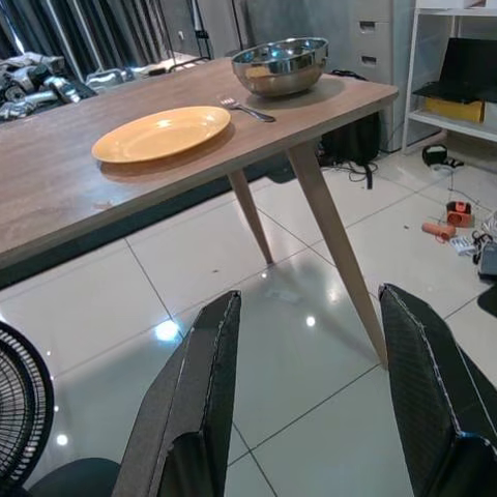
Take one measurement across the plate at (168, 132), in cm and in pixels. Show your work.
True size ≈ 20.3 cm
Edge pixels: (92, 154), (230, 116)
Size in pixels = √((230 − 92)² + (154 − 116)²) = 143 px
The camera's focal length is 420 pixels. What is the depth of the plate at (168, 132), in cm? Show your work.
Depth = focal length × true size / size in pixels = 420 × 20.3 / 143 = 59.6 cm
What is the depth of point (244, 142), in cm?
56.9
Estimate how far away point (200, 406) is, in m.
0.070
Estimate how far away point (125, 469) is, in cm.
6.7
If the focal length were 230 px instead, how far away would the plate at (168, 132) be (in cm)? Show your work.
Depth = focal length × true size / size in pixels = 230 × 20.3 / 143 = 32.7 cm
